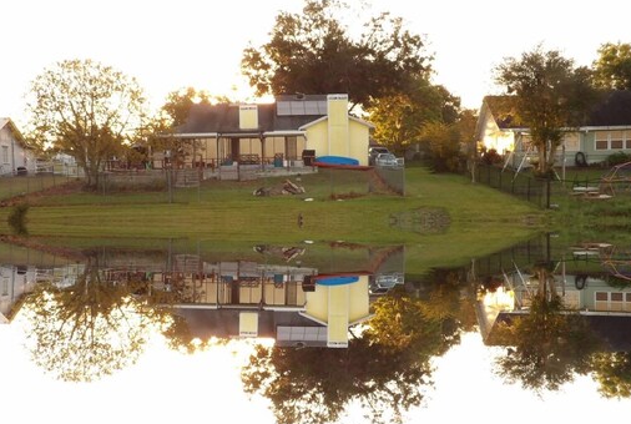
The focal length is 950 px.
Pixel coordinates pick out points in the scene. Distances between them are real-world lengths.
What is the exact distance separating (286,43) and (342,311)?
56.5 m

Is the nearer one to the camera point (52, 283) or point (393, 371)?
point (393, 371)

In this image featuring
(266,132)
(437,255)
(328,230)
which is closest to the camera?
(437,255)

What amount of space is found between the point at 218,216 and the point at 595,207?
17.1 m

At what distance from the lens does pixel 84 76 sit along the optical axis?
2029 inches

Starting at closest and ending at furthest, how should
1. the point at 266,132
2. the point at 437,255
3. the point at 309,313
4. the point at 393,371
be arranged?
the point at 393,371, the point at 309,313, the point at 437,255, the point at 266,132

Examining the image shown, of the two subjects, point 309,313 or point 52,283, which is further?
point 52,283

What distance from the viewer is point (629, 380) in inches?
412

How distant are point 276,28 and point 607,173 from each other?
2790cm

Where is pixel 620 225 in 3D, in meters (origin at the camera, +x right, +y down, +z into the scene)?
(13.15, 0.57, 41.39)

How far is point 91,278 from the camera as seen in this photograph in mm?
20322

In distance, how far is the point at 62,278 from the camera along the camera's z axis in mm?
20600

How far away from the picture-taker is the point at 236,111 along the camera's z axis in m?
64.1

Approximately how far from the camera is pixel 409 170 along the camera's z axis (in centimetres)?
7118

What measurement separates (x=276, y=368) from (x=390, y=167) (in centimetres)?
4196

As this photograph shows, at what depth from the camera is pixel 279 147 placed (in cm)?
6181

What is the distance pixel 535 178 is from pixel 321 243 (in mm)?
25155

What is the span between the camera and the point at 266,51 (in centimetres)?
7192

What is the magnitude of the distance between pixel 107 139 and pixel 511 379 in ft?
143

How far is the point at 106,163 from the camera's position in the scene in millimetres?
55165

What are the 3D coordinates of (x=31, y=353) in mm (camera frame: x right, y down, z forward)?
(-3632, 1812, 12072)

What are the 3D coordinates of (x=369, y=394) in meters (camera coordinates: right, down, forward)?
(0.56, 1.88, 9.78)

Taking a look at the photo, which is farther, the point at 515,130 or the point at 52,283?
the point at 515,130
